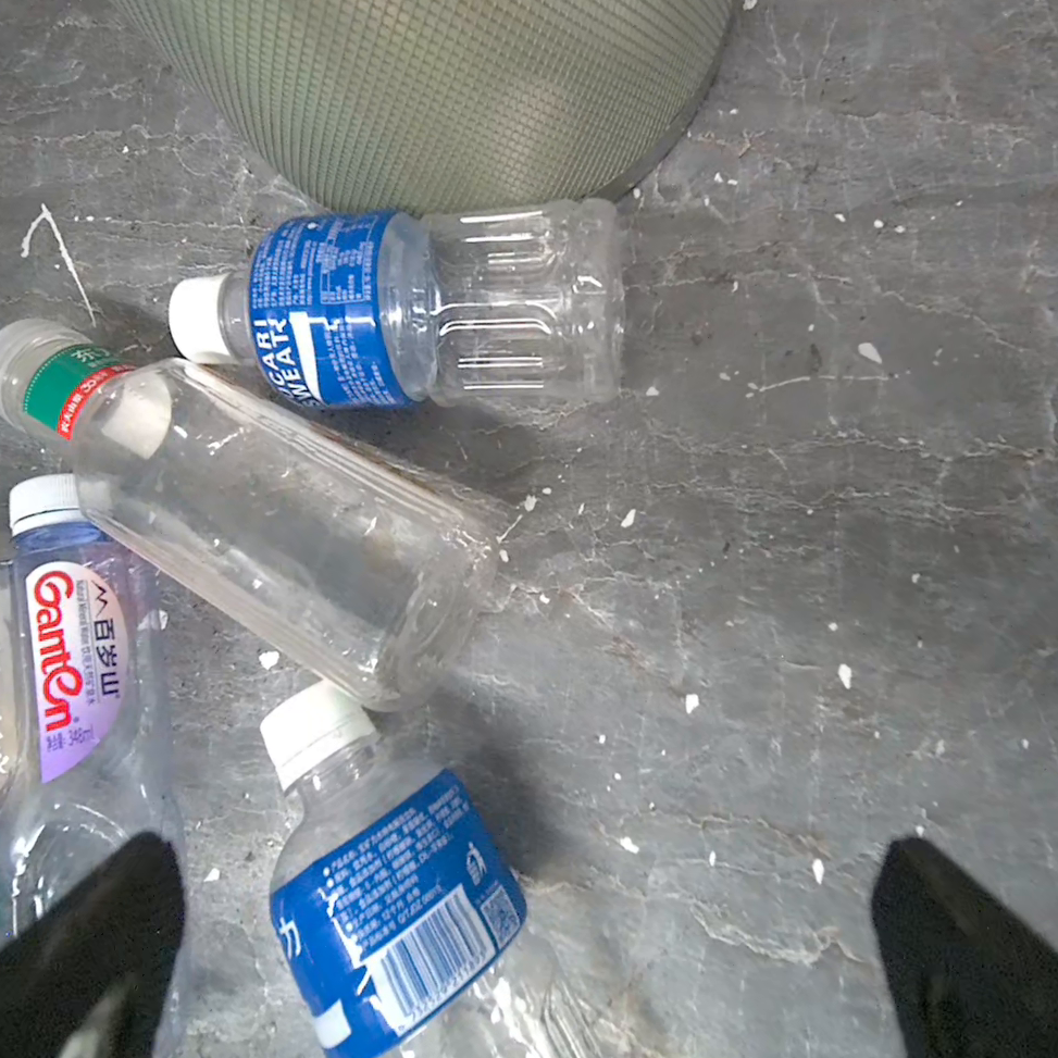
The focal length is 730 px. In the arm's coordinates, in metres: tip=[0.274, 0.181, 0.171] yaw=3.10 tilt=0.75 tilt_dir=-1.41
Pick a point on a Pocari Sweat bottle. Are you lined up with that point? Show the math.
Pocari Sweat bottle: at (436, 909)
Spot straight below the gripper: (611, 736)
Offset right in the picture ≈ -0.044 m
Offset up in the picture ≈ -0.036 m
Picture right, in the arm's axes = (cos(yaw), sin(yaw)) = (cos(3.10), sin(3.10)) = (-0.999, 0.042)
Picture up, in the arm's axes = (-sin(yaw), cos(yaw)) = (-0.042, -0.999)
Move = offset right * picture right + offset up * picture up = -0.044 * (-0.999, 0.042) + (-0.036) * (-0.042, -0.999) = (0.045, 0.034) m
Target = tip + move = (0.274, 0.181) + (0.045, 0.034) = (0.319, 0.215) m
Length of the move = sqrt(0.045^2 + 0.034^2) = 0.056 m
Lined up (within 0.02 m)? 0.056 >= 0.02, so no
